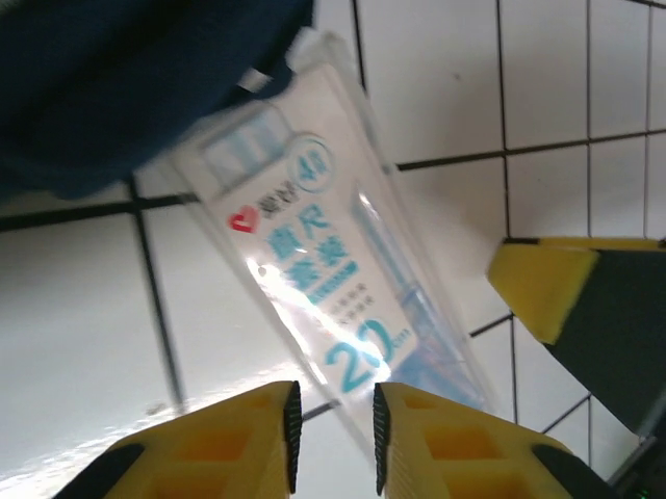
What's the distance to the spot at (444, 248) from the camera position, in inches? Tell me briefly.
Seen from the camera, the spot at (444, 248) lies at a depth of 8.5 in.
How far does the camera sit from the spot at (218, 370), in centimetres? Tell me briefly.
From the lens, the spot at (218, 370) is about 15.4 cm away.
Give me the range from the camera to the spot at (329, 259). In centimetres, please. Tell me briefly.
Looking through the camera, the spot at (329, 259) is about 17.6 cm away.
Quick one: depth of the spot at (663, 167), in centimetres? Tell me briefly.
Looking through the camera, the spot at (663, 167) is about 36.9 cm away.
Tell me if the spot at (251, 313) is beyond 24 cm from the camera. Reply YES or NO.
NO.
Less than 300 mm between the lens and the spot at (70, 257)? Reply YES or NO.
YES.
